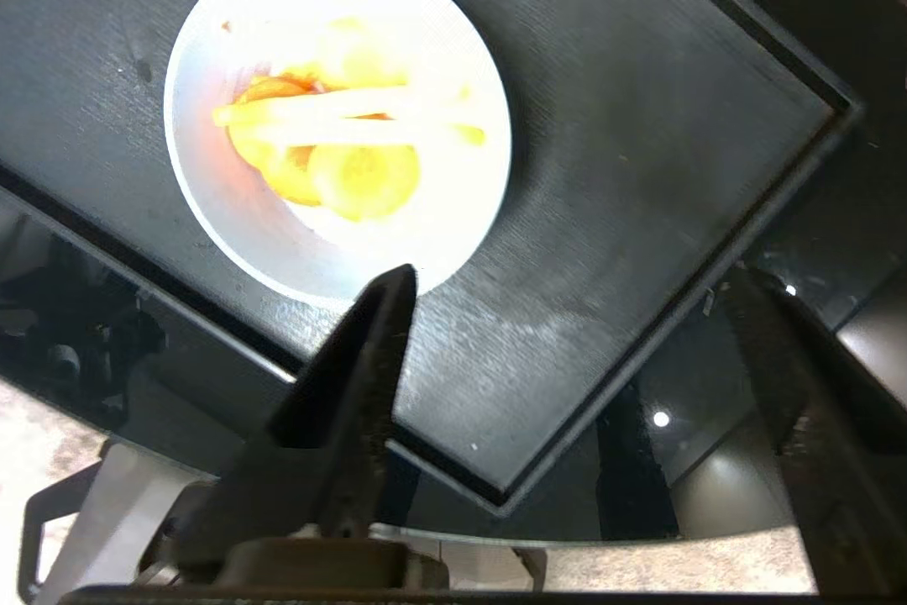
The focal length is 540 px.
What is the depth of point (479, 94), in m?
0.20
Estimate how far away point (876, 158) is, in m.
0.24
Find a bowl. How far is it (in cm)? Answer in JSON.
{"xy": [314, 255], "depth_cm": 22.9}
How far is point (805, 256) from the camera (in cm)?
24.8
